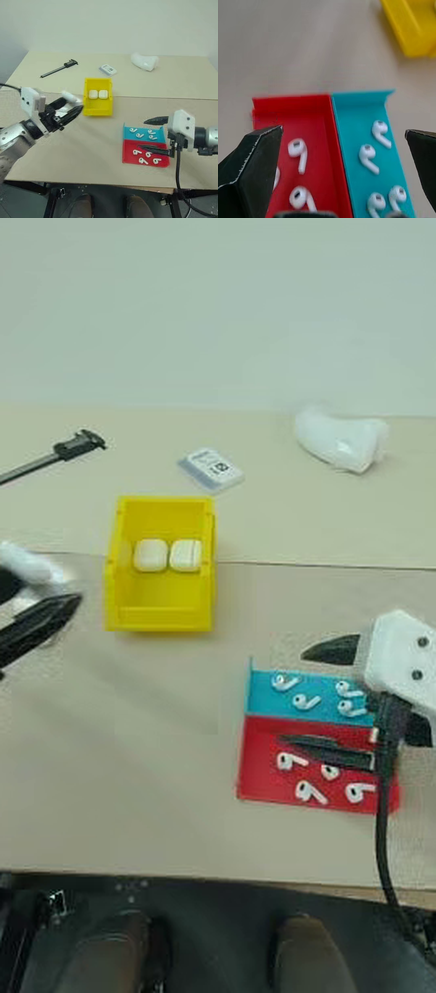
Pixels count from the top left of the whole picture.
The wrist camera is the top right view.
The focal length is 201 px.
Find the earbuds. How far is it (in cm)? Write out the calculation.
Location: (372, 151)
Endpoints: (365, 144), (370, 171)
Span in the image = sqrt((370 - 365)^2 + (171 - 144)^2) = 27 px
Real span ≈ 2.7 cm
Distance from the camera = focal length * real span / span in the image = 201 * 2.7 / 27 = 20.1 cm
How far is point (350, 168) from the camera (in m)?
0.203
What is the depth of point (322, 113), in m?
0.214
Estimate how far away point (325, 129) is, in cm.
21.1
